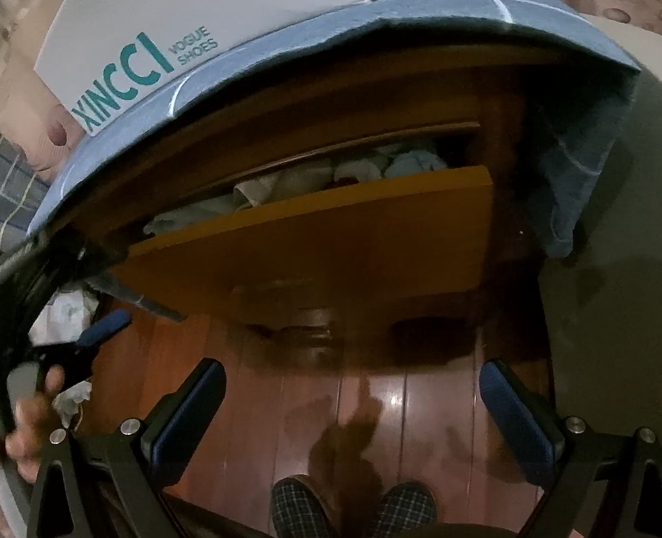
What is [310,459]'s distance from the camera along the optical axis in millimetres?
477

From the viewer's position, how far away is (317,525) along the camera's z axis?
1.151 ft

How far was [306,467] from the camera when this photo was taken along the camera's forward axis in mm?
473

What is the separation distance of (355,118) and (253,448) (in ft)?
1.98

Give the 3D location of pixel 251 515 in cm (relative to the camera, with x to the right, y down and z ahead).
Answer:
(-17.6, 50.4, 45.2)

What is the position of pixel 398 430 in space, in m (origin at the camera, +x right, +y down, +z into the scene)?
(0.111, 0.276, 0.454)

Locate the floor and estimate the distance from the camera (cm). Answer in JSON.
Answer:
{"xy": [364, 397], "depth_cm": 50.2}

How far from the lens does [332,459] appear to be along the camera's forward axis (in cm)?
46.6

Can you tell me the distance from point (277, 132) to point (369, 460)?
50.7 centimetres

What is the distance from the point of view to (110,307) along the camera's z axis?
36.50 inches

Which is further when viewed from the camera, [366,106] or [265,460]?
[265,460]

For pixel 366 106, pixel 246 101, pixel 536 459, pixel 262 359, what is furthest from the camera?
pixel 262 359

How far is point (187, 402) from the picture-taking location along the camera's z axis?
0.268ft

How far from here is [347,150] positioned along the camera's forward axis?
18.3 cm

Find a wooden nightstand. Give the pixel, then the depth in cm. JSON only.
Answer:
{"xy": [335, 99], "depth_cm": 14.6}

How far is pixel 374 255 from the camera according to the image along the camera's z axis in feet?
0.76

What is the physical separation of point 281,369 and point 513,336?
0.45m

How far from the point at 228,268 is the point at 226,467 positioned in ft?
1.68
